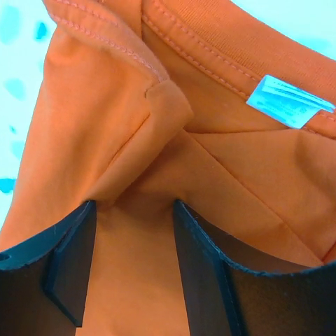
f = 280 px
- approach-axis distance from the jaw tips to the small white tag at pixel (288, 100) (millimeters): 17
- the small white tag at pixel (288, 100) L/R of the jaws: right
